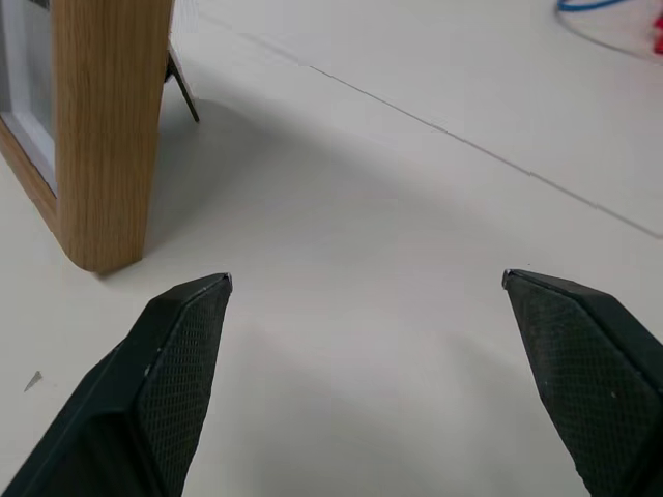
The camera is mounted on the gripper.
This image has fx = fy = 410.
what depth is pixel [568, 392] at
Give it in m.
Looks like 0.07m.
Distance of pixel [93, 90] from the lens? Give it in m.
I'd estimate 0.12m.
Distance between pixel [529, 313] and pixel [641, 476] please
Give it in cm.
My estimate is 4cm.
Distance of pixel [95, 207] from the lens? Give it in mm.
The depth is 141mm.
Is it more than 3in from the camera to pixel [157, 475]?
no
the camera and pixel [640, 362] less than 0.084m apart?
yes
